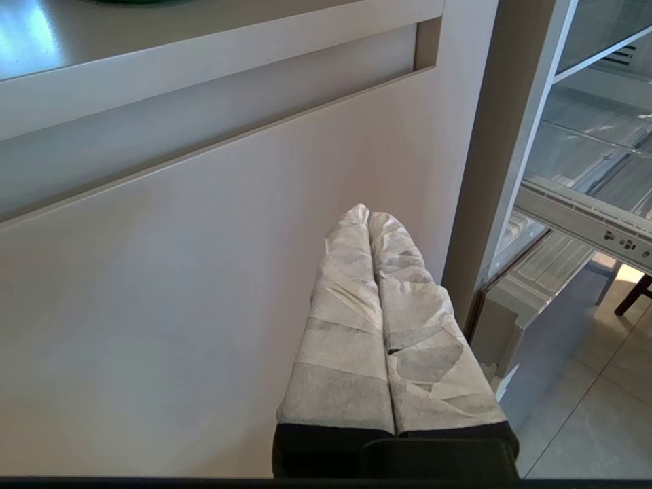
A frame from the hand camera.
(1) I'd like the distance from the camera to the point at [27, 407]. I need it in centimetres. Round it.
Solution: The depth is 21 centimeters.
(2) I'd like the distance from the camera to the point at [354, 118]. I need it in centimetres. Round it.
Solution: The depth is 27 centimeters.
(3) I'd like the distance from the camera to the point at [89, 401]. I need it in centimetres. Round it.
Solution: The depth is 24 centimeters.
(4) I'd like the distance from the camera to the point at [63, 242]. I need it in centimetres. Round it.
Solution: The depth is 19 centimeters.
